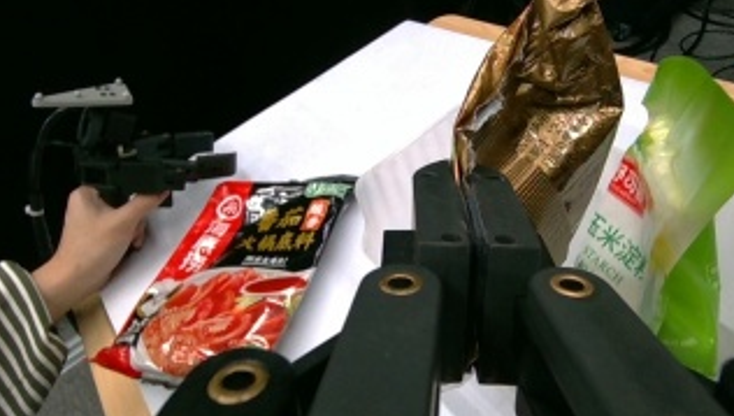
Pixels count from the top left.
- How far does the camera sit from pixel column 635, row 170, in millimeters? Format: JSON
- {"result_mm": 229}
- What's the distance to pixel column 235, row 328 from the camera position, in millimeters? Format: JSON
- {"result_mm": 364}
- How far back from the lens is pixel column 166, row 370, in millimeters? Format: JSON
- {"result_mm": 368}
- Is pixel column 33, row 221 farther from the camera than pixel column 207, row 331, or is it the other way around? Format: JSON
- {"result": "pixel column 33, row 221"}
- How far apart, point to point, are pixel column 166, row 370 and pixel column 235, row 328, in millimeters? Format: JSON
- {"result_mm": 56}
